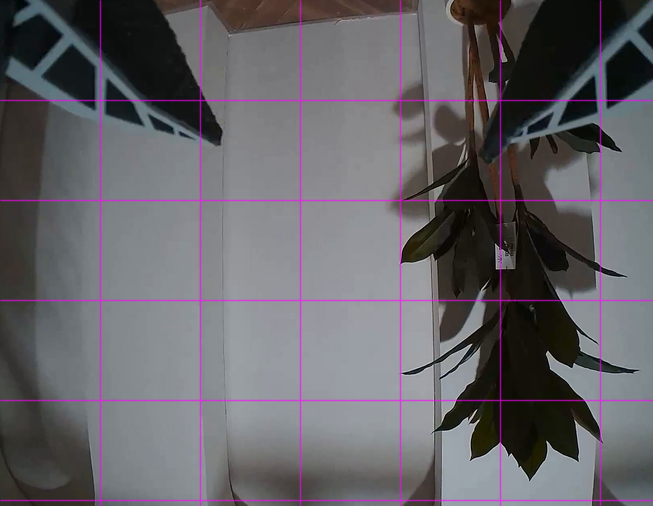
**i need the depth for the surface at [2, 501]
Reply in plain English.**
From the lens, the surface at [2, 501] is about 1.53 metres away.

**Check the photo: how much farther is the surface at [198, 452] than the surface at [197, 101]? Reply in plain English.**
The additional distance from the camera to the surface at [198, 452], beyond the surface at [197, 101], is 1.21 metres.

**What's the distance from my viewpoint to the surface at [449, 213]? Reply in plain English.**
The range from the camera to the surface at [449, 213] is 1.17 metres.

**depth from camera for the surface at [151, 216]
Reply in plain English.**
From where the picture was taken, the surface at [151, 216] is about 1.40 metres away.

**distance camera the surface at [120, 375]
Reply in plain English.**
The surface at [120, 375] sits 1.38 metres from the camera.

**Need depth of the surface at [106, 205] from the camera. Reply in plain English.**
The depth of the surface at [106, 205] is 1.43 metres.

